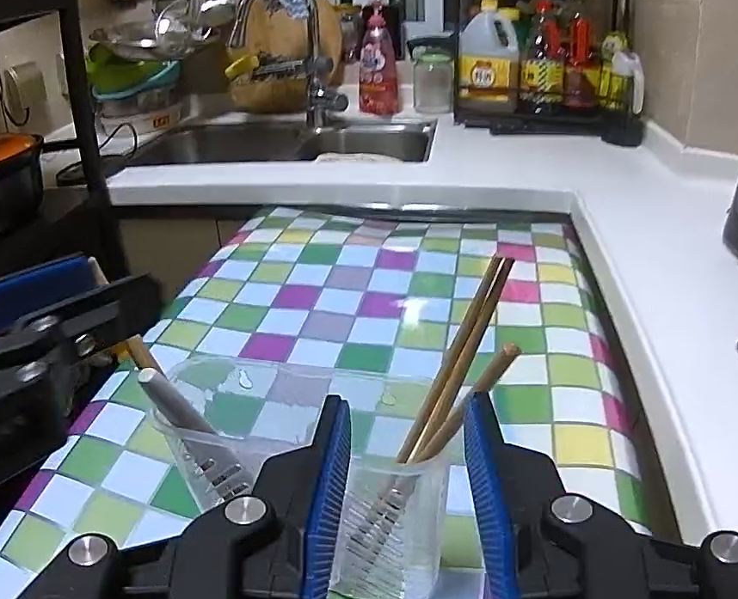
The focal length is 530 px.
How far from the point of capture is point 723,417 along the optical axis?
1.108 feet

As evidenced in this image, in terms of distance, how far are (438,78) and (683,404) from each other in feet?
3.443

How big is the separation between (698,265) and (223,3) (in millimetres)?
1211

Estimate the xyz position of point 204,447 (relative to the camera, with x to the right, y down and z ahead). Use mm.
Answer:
(-82, 74, 247)

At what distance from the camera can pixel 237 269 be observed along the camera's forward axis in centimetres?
67.4

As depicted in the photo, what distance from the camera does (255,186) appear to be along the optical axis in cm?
83.8

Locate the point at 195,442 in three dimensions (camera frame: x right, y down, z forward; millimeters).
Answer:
(-85, 70, 243)

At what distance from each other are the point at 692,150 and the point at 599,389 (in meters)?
0.590

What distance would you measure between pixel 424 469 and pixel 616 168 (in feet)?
2.674

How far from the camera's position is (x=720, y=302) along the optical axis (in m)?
0.473

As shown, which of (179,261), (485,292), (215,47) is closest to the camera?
(485,292)

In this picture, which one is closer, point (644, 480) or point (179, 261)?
point (644, 480)

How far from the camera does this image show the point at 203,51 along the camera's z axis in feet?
4.038

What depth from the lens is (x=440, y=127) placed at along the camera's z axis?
43.39 inches

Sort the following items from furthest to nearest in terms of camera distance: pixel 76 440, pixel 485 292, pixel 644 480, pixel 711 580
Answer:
pixel 76 440 → pixel 644 480 → pixel 485 292 → pixel 711 580

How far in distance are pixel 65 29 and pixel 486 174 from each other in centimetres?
75.4

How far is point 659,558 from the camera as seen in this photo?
0.067m

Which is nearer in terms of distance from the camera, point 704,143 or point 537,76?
point 704,143

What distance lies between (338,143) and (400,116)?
0.179 meters

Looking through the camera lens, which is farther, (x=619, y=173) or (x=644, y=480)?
(x=619, y=173)

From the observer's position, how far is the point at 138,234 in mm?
934

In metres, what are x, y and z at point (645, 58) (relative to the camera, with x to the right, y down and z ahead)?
(0.577, -0.508, 0.919)

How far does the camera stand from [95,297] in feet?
0.469
